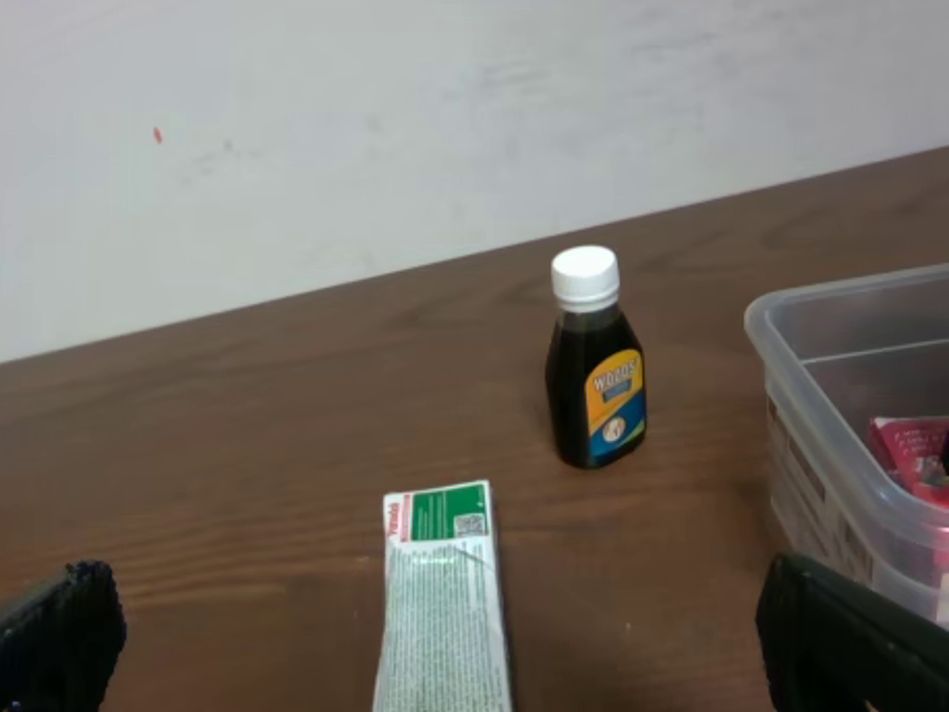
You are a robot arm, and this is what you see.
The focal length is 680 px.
answer left or right: which way must the container at (858, 340) move to be horizontally centred in the image? Answer in JSON.
Answer: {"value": "left"}
Does the small dark bottle fall outside a 100 mm radius around the gripper's fingertips? Answer in JSON.
Answer: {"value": true}
Advancing 76 mm: do the gripper fingertips stop short of the container at (858, 340)? Answer in JSON.
Answer: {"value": true}
